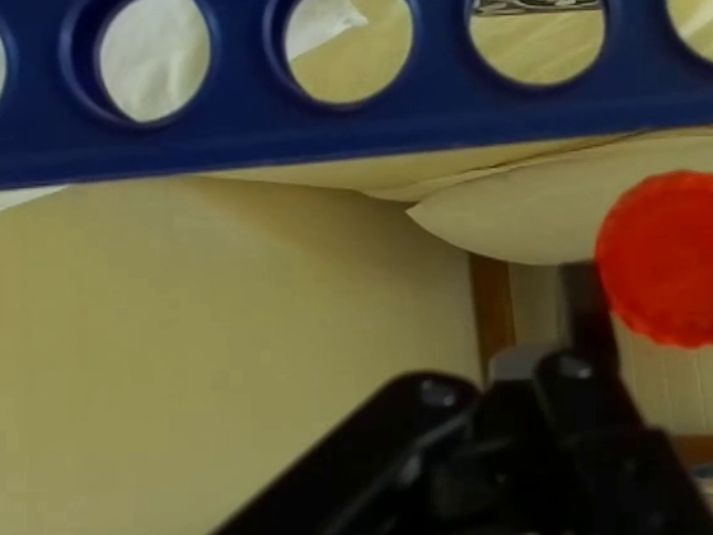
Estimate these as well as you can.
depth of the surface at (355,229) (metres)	1.91
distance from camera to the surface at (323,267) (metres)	1.85
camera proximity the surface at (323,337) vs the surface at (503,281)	surface at (323,337)
